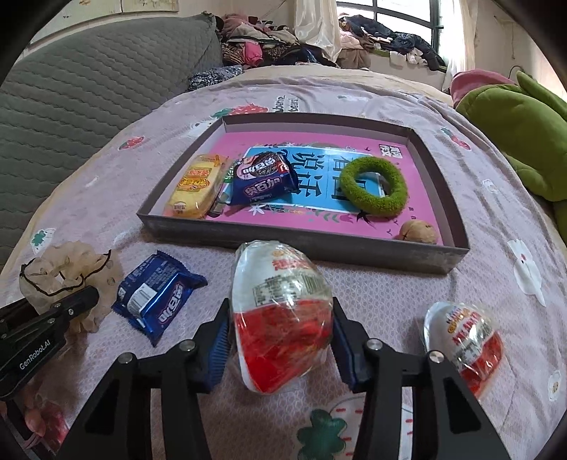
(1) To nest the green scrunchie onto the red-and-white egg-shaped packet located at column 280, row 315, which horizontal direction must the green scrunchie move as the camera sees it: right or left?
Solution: left
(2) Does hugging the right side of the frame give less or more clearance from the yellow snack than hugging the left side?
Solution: more
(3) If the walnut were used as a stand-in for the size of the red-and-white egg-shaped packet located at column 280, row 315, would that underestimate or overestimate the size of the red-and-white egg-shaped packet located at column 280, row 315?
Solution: underestimate
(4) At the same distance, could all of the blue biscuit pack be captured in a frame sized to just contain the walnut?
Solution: no
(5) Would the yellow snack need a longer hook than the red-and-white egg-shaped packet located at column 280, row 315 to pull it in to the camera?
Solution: yes
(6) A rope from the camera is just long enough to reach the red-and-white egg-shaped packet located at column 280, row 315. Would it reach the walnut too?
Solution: no
